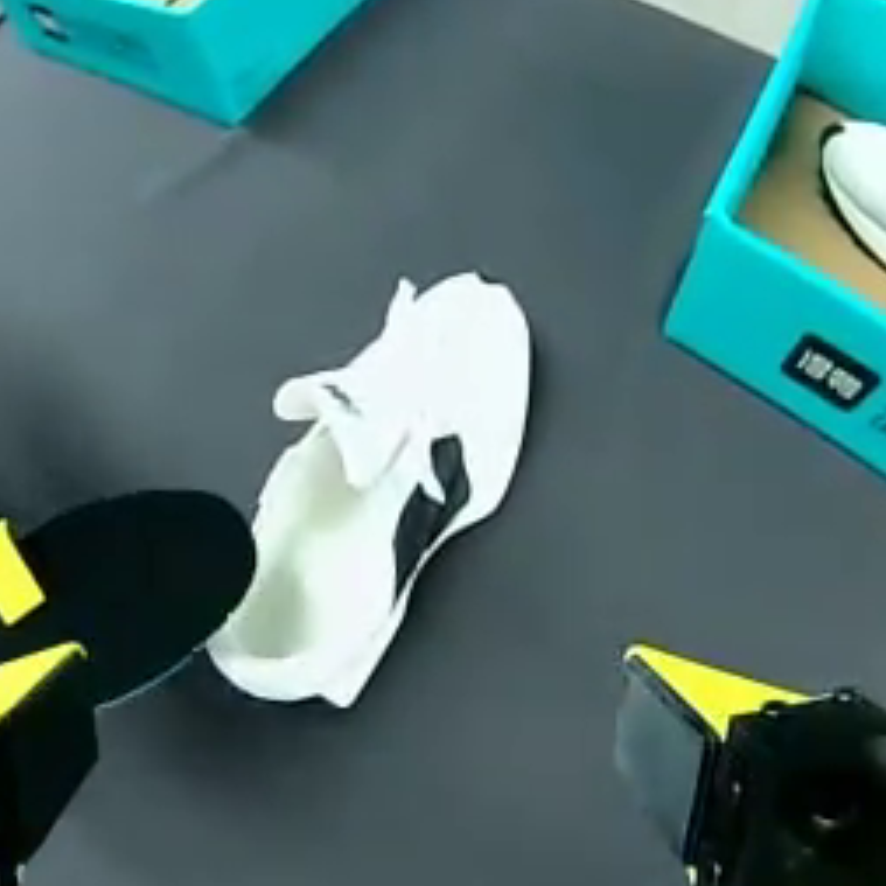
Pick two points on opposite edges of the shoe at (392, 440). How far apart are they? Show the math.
Real span: about 26.7 cm
Endpoints: (324, 699), (434, 286)
Apparent span = sqrt((434 - 324)^2 + (699 - 286)^2) = 427 px
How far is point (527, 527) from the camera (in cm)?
45.0
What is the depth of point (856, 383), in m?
0.363
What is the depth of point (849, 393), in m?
0.375
